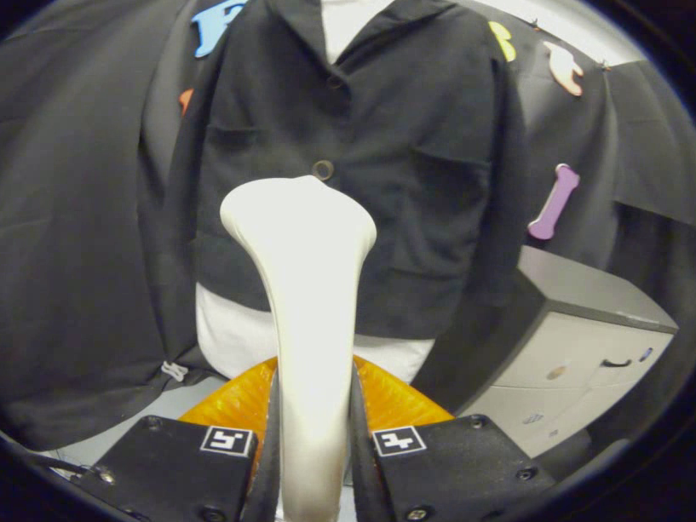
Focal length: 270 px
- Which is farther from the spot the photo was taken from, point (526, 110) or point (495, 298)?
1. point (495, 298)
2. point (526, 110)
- 2
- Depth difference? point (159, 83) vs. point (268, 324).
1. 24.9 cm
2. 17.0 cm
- 1
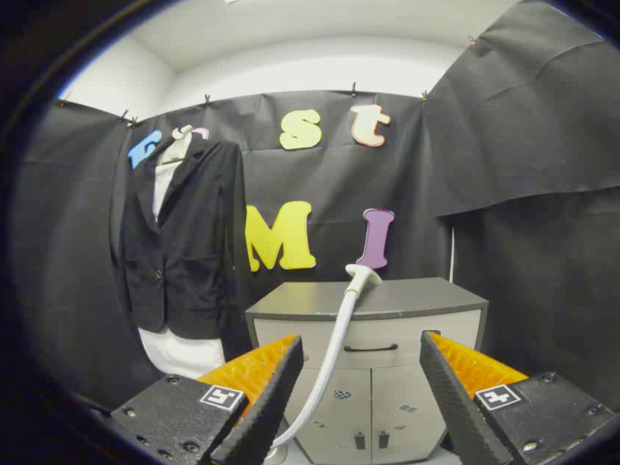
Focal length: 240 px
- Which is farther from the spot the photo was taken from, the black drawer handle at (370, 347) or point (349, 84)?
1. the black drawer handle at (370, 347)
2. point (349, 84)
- 2
